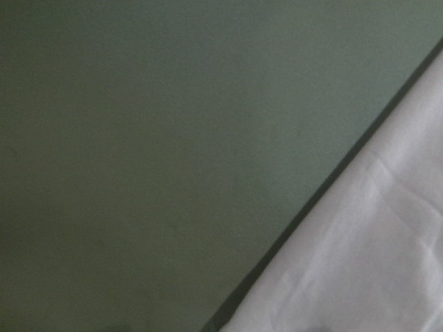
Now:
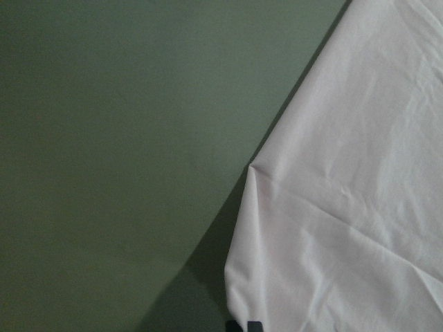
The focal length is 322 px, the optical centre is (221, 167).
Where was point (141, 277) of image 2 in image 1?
[193, 273]
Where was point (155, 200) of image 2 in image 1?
[224, 181]
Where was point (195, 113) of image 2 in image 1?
[288, 82]
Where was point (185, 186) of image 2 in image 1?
[263, 170]
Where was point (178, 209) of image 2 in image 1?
[251, 197]
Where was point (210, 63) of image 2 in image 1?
[315, 25]
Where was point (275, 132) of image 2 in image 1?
[385, 121]
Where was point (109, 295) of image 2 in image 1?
[152, 289]
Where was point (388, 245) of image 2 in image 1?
out of view
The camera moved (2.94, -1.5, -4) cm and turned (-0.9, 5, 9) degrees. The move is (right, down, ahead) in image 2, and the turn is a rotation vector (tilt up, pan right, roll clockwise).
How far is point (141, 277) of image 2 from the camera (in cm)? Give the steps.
In image 1: (193, 273)
Lens distortion: small
With the camera's turn undone = (193, 273) rotated by (0.9, -5, -9) degrees = (181, 274)
Disparity in x = 181 - 141 = 40 px
Pixels from centre = 181 - 221 = -40 px
Depth = (focal length * move right - pixels from centre * move ahead) / disparity = (322 * 2.94 - (-40) * (-4)) / 40 = (946.68 - 160) / 40 = 786.68 / 40 = 19.7 cm
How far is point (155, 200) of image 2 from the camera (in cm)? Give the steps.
In image 1: (224, 181)
Lens distortion: small
With the camera's turn undone = (224, 181) rotated by (0.9, -5, -9) degrees = (198, 178)
Disparity in x = 198 - 155 = 43 px
Pixels from centre = 198 - 221 = -23 px
Depth = (focal length * move right - pixels from centre * move ahead) / disparity = (322 * 2.94 - (-23) * (-4)) / 43 = (946.68 - 92) / 43 = 854.68 / 43 = 19.9 cm
